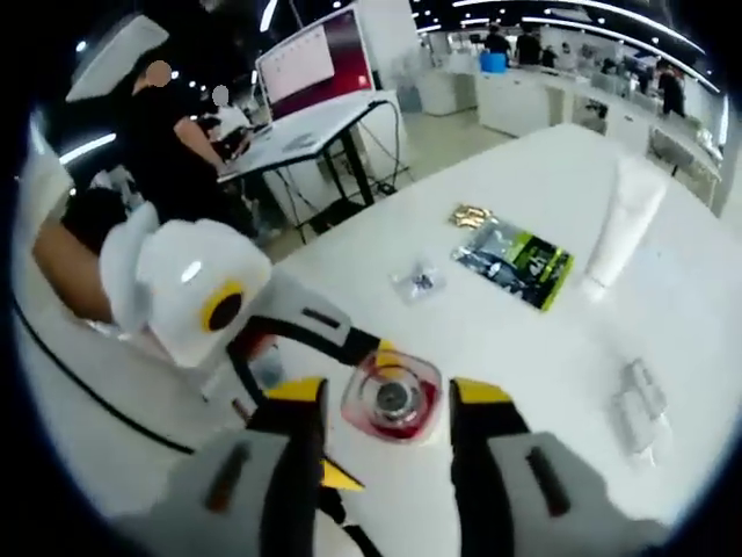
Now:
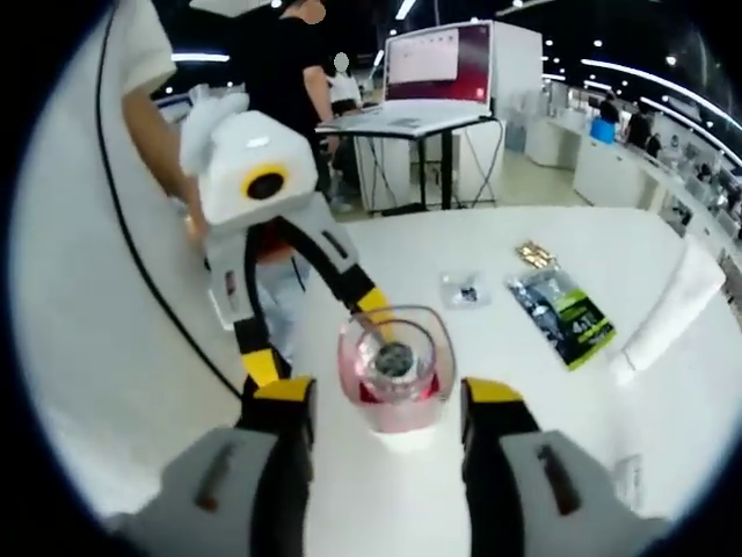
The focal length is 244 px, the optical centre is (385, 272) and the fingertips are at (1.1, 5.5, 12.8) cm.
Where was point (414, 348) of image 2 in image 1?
[404, 384]
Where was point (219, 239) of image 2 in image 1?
[206, 376]
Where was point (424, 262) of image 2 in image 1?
[371, 270]
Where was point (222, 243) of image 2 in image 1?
[210, 377]
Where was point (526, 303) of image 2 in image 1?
[479, 268]
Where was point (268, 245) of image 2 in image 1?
[249, 343]
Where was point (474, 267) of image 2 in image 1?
[418, 253]
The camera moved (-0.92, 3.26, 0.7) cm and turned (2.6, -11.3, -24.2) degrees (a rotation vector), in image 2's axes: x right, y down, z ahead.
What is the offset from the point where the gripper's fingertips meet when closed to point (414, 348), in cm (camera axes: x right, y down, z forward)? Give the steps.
Same point in image 1: (404, 384)
Lens distortion: too large to triangulate
Depth by eye ≈ 11.2 cm
Right of the camera = (x − centre x) × depth ÷ focal length = (414 − 385) × 11.2 ÷ 244 = 1.3 cm
Down from the camera = (y − centre y) × depth ÷ focal length = (348 − 272) × 11.2 ÷ 244 = 3.5 cm
Offset = (right, down, depth) − fingertips = (1.3, 3.5, 11.2) − (1.1, 5.5, 12.8) = (0.2, -2.0, -1.6) cm
Would closing now pinch that exact spot? no
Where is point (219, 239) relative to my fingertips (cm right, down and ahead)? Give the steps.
Same point in image 1: (206, 376)
Lens distortion: too large to triangulate
Depth by eye ≈ 13.3 cm
Right of the camera ≈ -11.0 cm
Down from the camera ≈ -2.2 cm
Offset = (right, down, depth) − fingertips = (-11.0, -2.2, 13.3) − (1.1, 5.5, 12.8) = (-12.1, -7.7, 0.5) cm
Would closing now pinch that exact spot? no
